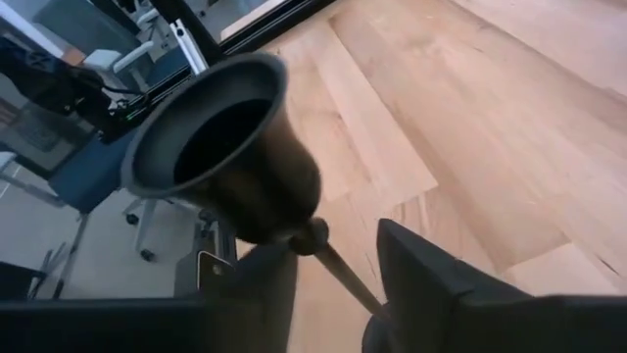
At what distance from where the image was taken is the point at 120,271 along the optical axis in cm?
176.6

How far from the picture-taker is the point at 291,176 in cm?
6.1

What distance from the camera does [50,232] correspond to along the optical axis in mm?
2430

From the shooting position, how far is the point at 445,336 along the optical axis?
2.57 inches

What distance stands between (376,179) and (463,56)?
0.543 feet

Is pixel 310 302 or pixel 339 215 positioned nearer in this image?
pixel 310 302

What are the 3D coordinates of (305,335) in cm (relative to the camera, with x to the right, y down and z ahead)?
(-0.4, 11.9, 23.9)

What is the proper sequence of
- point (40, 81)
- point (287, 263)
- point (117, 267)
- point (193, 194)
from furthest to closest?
point (117, 267) > point (40, 81) > point (287, 263) > point (193, 194)

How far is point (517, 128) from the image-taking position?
255 millimetres

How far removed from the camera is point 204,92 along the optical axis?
0.07 metres

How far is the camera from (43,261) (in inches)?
87.87

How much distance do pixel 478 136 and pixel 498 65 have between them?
88 mm

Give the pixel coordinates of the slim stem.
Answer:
(338, 267)

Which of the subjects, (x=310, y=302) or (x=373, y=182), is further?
(x=373, y=182)

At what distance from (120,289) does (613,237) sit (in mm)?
1991

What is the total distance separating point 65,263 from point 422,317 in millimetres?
2657

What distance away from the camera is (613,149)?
0.702ft

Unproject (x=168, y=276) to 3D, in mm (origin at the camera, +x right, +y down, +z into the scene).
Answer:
(-712, 486, 1576)
